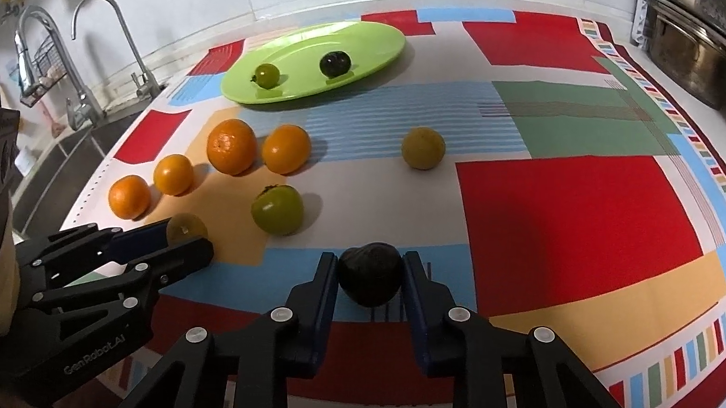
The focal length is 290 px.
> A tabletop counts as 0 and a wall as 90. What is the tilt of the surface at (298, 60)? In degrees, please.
~2 deg
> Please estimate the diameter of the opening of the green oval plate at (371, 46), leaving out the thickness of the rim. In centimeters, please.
~20cm
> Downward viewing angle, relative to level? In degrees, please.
~51 deg
